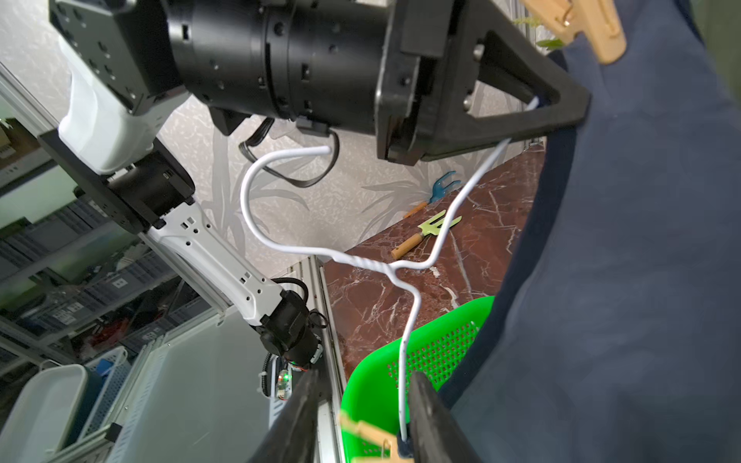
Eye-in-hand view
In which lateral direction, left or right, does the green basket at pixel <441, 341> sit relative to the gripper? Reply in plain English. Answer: Right for the green basket.
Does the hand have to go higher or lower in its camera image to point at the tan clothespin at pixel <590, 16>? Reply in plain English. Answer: Looks like up.
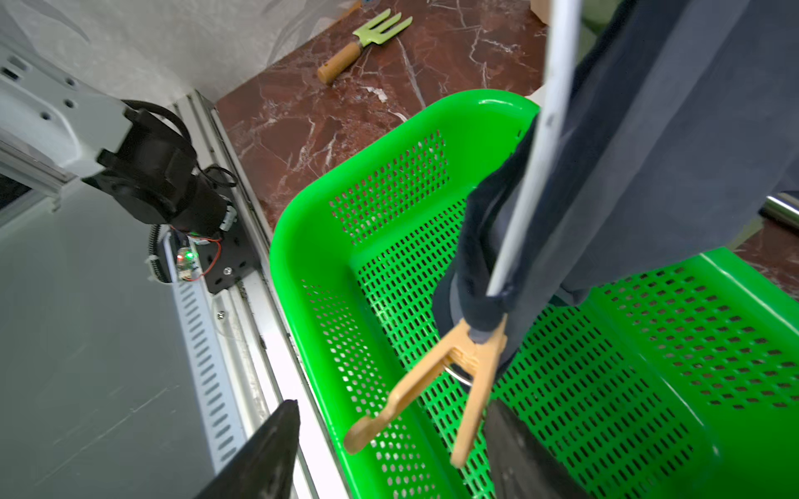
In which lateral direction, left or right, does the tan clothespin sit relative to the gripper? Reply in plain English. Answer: Right for the tan clothespin.
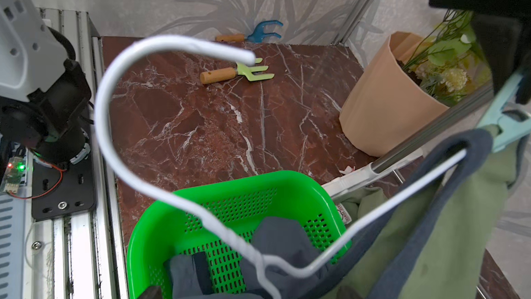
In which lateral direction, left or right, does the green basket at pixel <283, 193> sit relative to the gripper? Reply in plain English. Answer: Right for the green basket.
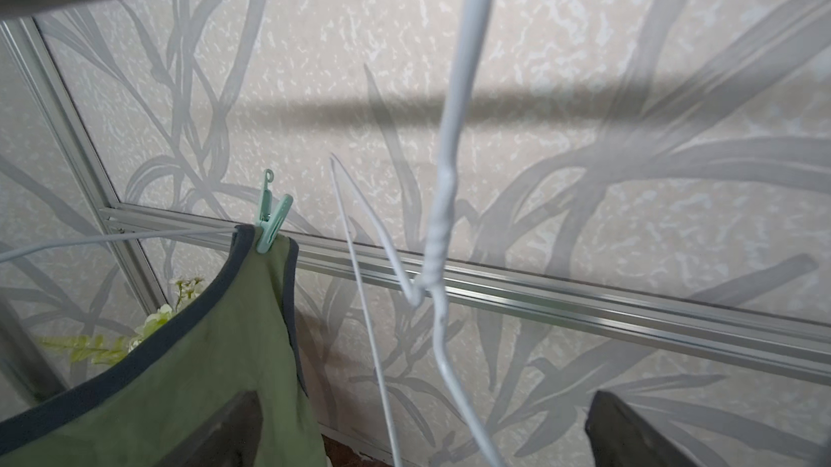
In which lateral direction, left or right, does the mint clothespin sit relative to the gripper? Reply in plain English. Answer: Left for the mint clothespin.
